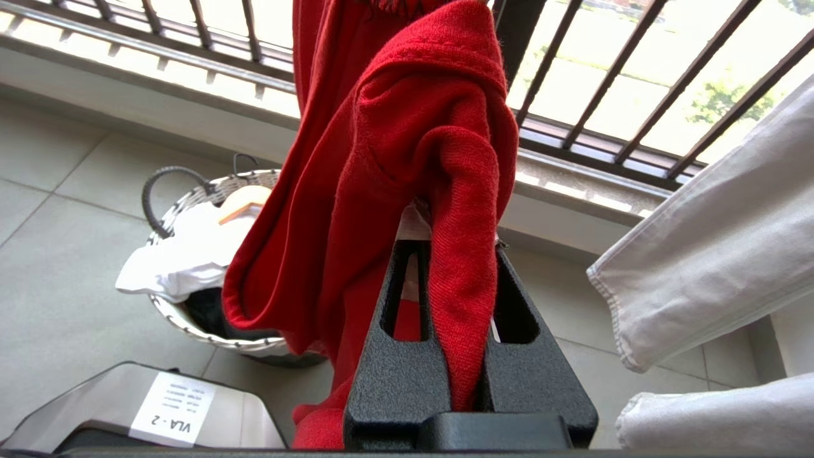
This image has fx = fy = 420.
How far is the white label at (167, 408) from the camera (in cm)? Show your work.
Real size ≈ 10.0 cm
Edges: (144, 399), (202, 422)
Size in pixels = √((202 - 144)² + (422 - 399)²) = 62 px
Distance = focal length × real size / size in pixels = 420 × 10.0 / 62 = 67.7 cm
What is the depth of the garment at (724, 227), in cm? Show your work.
Real size ≈ 18.3 cm
Edges: (687, 183), (789, 302)
Size in pixels = √((789 - 687)² + (302 - 183)²) = 157 px
Distance = focal length × real size / size in pixels = 420 × 18.3 / 157 = 49.0 cm
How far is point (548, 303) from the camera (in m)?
1.110
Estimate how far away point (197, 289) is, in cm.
68.8
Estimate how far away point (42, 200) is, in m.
1.093
